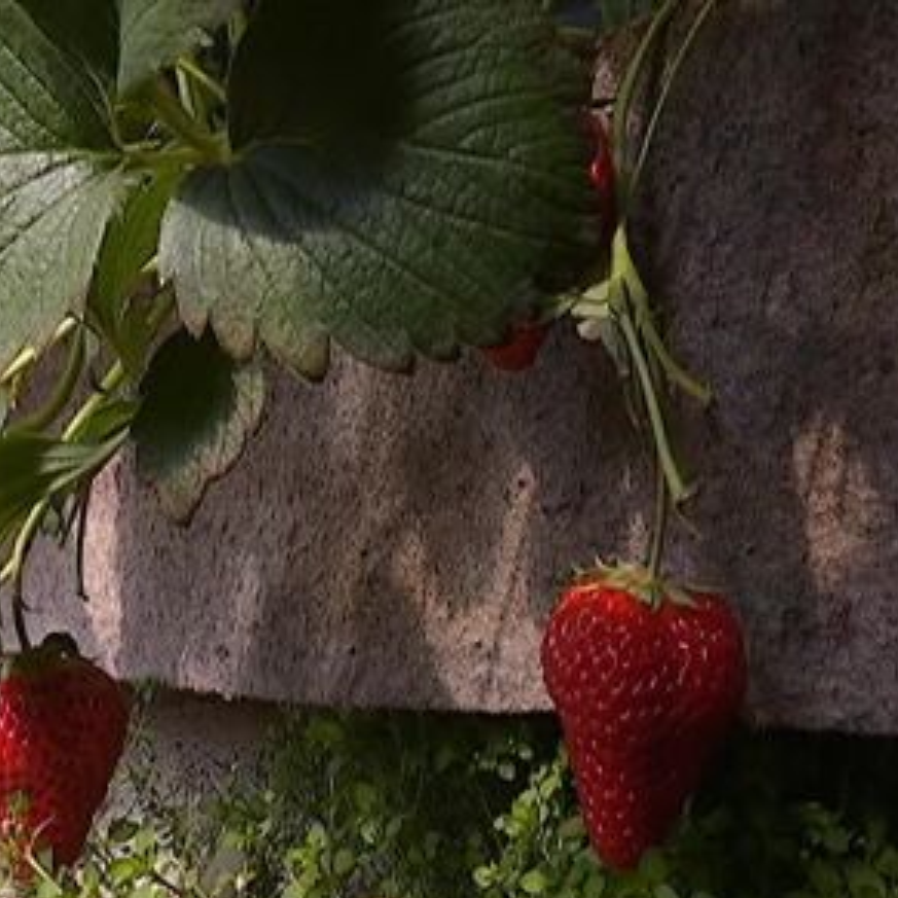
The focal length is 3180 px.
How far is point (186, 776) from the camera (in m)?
0.61
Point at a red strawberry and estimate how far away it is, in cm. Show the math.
Location: (640, 698)
Edge pixels: (627, 868), (646, 572)
Apparent span = sqrt((646 - 627)^2 + (868 - 572)^2) = 297 px
Real span: about 4.7 cm
Depth = focal length * real span / apparent span = 3180 * 4.7 / 297 = 50.3 cm
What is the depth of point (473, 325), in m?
0.50
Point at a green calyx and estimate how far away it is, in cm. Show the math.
Location: (637, 584)
Edge pixels: (581, 572), (695, 597)
Apparent span = sqrt((695 - 581)^2 + (597 - 572)^2) = 117 px
Real span: about 1.9 cm
Depth = focal length * real span / apparent span = 3180 * 1.9 / 117 = 51.6 cm
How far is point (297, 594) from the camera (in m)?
0.60
